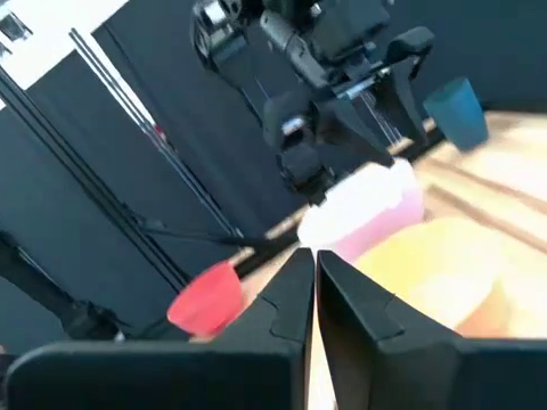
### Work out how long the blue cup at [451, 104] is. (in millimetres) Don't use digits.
one hundred seventeen millimetres

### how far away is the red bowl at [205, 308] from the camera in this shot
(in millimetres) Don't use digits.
six hundred thirty-five millimetres

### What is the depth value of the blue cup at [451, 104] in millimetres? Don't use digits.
five hundred ninety-five millimetres

